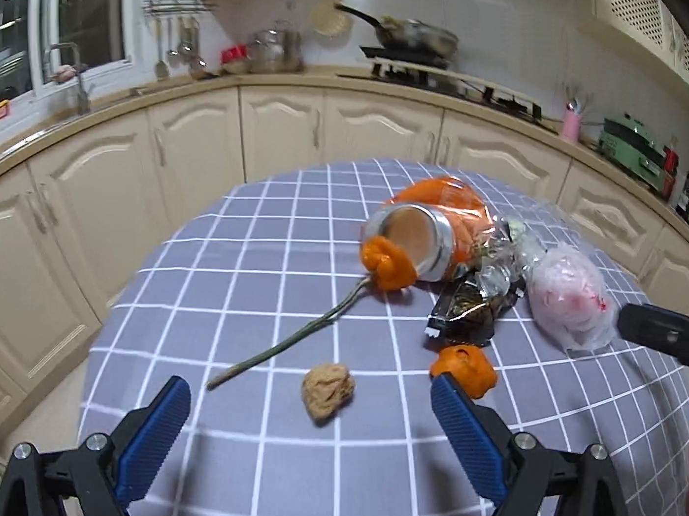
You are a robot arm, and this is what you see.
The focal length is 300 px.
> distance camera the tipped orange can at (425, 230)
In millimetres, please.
185
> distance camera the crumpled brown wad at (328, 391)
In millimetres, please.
132
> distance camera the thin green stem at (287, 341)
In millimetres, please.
166
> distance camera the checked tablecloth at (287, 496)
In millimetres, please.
107
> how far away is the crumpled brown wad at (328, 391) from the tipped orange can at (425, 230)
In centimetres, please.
12.1
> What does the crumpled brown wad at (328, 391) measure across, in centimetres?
2.7
